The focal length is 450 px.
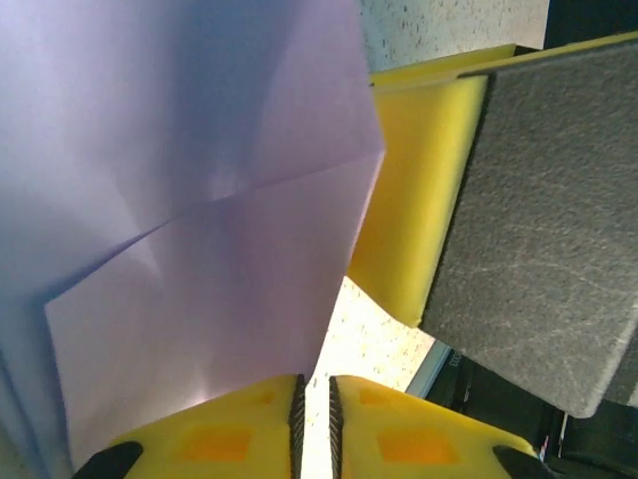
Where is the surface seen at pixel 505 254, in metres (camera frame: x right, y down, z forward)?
(0.026, 0.002, 0.061)

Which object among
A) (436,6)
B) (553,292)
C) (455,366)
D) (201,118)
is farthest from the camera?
(455,366)

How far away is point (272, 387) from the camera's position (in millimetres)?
82

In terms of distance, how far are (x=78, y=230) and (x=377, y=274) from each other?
0.048 m

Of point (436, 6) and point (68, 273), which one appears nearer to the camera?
point (68, 273)

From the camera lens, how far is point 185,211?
0.288 ft

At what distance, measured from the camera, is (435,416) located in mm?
71

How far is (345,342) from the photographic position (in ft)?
0.558

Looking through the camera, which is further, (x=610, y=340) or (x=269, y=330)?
(x=269, y=330)

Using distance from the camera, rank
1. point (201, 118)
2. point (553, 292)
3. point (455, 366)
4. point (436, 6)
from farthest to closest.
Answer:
point (455, 366) → point (436, 6) → point (201, 118) → point (553, 292)

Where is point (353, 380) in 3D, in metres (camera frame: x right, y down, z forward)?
(0.007, 0.027, 0.085)

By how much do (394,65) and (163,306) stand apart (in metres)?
0.120

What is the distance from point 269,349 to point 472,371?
0.269m

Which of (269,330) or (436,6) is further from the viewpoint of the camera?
(436,6)

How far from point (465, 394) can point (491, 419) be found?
2.3cm

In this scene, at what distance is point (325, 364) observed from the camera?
0.518 ft

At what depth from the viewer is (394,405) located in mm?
75

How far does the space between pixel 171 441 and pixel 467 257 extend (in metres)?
0.050

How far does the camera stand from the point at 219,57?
89 mm

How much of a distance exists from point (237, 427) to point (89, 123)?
0.174 ft

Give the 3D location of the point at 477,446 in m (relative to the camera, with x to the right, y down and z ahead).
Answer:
(0.022, 0.029, 0.063)

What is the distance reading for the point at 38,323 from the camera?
0.223 ft

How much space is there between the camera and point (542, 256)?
2.41 inches
